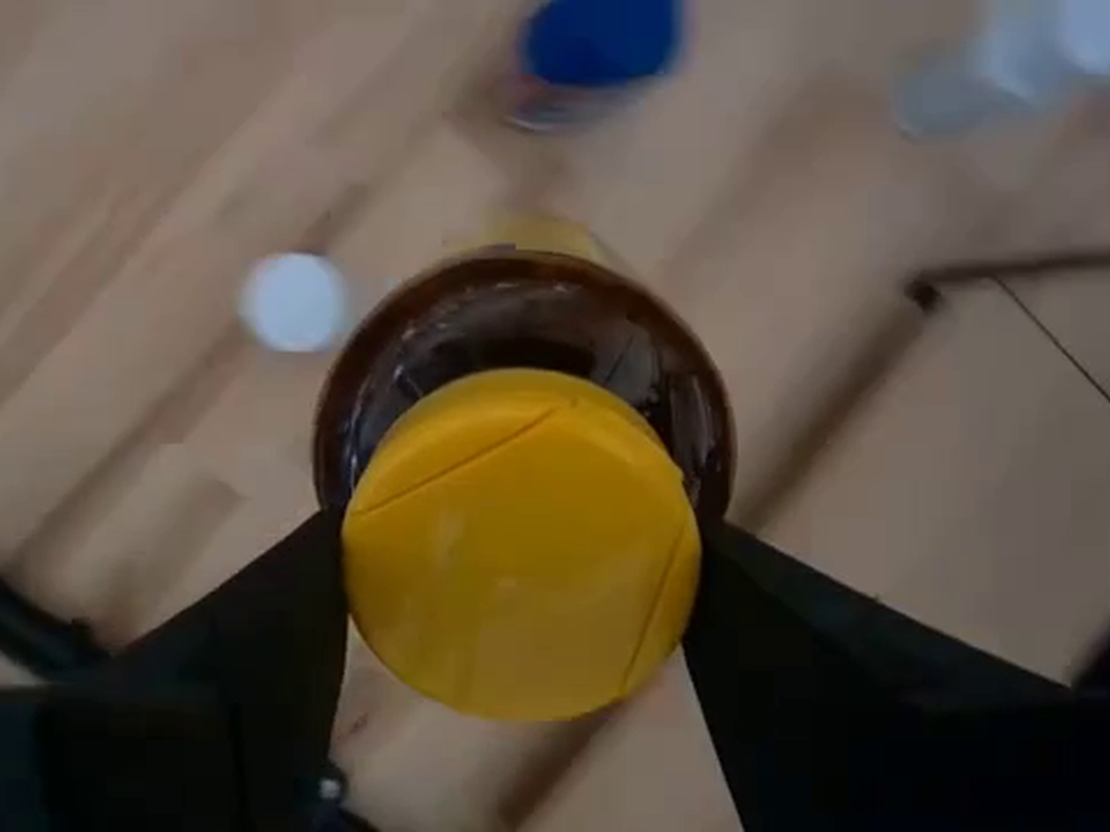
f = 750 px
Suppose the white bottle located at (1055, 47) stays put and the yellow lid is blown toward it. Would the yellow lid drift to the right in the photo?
yes
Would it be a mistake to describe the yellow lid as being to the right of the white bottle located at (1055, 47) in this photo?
yes
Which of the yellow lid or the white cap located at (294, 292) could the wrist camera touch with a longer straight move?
the white cap
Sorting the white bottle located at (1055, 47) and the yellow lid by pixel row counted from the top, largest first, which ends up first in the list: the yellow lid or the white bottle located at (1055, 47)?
the yellow lid
